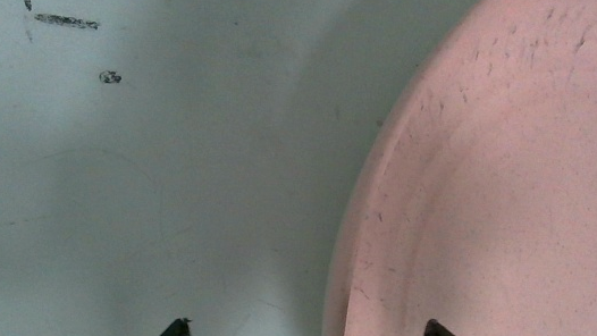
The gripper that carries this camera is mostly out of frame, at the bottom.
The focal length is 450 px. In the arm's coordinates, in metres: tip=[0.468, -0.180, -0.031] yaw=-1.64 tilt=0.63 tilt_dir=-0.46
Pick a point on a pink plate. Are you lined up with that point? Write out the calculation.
Pink plate: at (481, 221)
Where the gripper would land if lowered vertically: (251, 304)
Offset right in the picture ≈ 0.071 m
Offset up in the picture ≈ 0.026 m
Picture right, in the arm's axes = (cos(yaw), sin(yaw)) = (cos(-1.64), sin(-1.64)) = (-0.069, -0.998)
Picture up, in the arm's axes = (-sin(yaw), cos(yaw)) = (0.998, -0.069)
Move = offset right × picture right + offset up × picture up = 0.071 × (-0.069, -0.998) + 0.026 × (0.998, -0.069) = (0.021, -0.073) m
Target = tip + move = (0.468, -0.180) + (0.021, -0.073) = (0.489, -0.253) m
Distance to move = √(0.021² + (-0.073)²) = 0.076 m
Lined up (within 0.02 m)? 0.076 ≥ 0.02, so no
